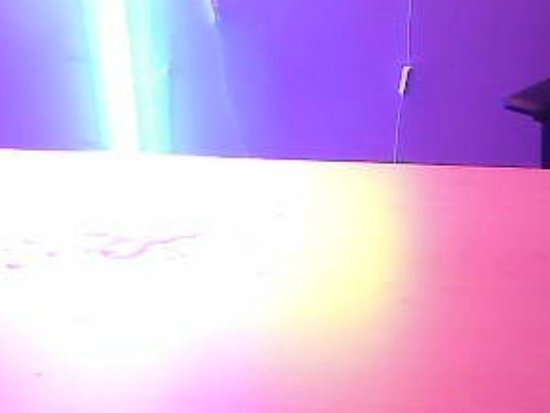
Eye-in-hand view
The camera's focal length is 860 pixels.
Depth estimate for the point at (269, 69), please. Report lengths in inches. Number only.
74.8
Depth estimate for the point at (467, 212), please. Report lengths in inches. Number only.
24.7
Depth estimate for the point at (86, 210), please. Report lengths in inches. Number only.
25.5
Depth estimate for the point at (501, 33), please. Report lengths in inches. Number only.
70.4
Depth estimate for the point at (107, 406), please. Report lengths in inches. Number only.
16.3
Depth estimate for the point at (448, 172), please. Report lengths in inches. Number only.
27.9
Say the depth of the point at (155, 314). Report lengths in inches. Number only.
19.6
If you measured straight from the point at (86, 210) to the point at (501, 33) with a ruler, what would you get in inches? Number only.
52.7
